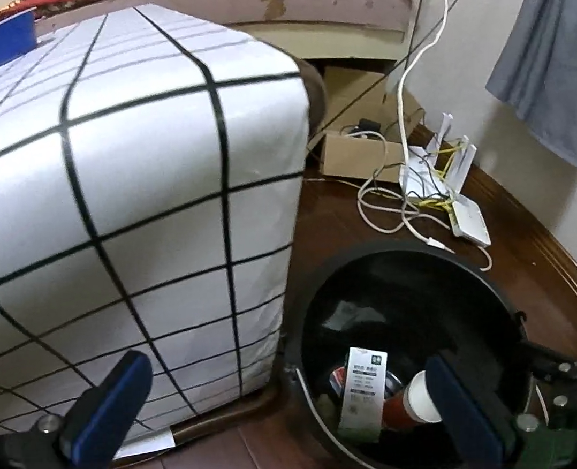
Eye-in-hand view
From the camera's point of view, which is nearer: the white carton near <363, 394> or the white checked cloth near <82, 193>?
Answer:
the white checked cloth
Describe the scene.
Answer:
A cloth with a dark grid pattern hangs over a raised surface on the left, and a round black container with a few items inside stands on a dark reddish-brown floor. Behind it, white networking equipment and tangled cables lie near a cardboard box by the wall. Dark gripper fingers show at the lower edges, and some grey-blue fabric hangs at the upper right.
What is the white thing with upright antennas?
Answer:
A Wi-Fi router.
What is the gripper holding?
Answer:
Nothing.
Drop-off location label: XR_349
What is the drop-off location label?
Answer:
The drop-off location label is XR_349.
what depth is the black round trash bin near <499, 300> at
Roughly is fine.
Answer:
0.28 m
